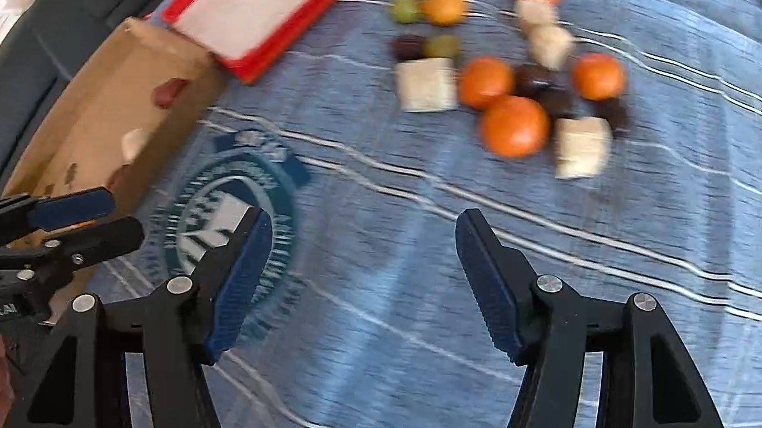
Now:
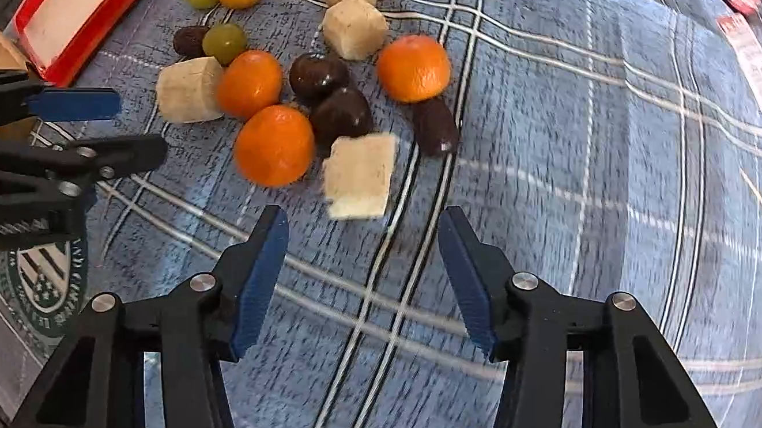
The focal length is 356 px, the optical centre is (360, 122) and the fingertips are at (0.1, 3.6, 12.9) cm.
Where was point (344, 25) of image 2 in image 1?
[552, 43]
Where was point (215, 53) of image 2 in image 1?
[446, 56]
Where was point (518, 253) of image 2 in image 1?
[672, 202]
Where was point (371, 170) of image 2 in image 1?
[591, 142]
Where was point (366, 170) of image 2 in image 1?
[588, 142]
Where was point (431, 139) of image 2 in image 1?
[614, 125]
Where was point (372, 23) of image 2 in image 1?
[567, 43]
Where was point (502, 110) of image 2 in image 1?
[650, 107]
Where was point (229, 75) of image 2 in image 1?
[474, 72]
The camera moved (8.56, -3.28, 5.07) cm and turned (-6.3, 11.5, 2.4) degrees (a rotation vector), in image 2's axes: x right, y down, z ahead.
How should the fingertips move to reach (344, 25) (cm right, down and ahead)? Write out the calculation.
Match in image 1: (552, 43)
Lens distortion: too large to triangulate
Depth ≈ 16.4 cm
Right of the camera = (x − centre x) × depth ÷ focal length = (344 − 360) × 16.4 ÷ 356 = -0.7 cm
Down from the camera = (y − centre y) × depth ÷ focal length = (25 − 122) × 16.4 ÷ 356 = -4.5 cm
Offset = (right, down, depth) − fingertips = (-0.7, -4.5, 16.4) − (0.1, 3.6, 12.9) = (-0.8, -8.1, 3.5) cm
Would the fingertips close on that exact spot? no
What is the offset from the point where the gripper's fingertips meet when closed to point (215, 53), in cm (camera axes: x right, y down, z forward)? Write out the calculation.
Match in image 1: (446, 56)
Lens distortion: too large to triangulate
Depth ≈ 18.5 cm
Right of the camera ≈ -8.2 cm
Down from the camera ≈ -3.9 cm
Offset = (right, down, depth) − fingertips = (-8.2, -3.9, 18.5) − (0.1, 3.6, 12.9) = (-8.3, -7.5, 5.6) cm
Would the fingertips close on that exact spot? no
